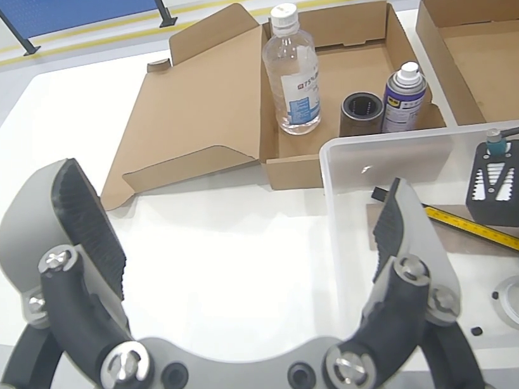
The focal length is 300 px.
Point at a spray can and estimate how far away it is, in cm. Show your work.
Location: (405, 88)
Endpoints: (384, 94), (422, 100)
Apparent size = √((422 - 384)² + (100 - 94)²) = 38 px
Real size ≈ 4.2 cm
Distance = focal length × real size / apparent size = 300 × 4.2 / 38 = 33.2 cm
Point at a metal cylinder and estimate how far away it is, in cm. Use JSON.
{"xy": [360, 111], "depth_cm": 39.6}
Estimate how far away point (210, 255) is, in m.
0.380
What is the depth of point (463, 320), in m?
0.281
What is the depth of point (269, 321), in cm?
32.2
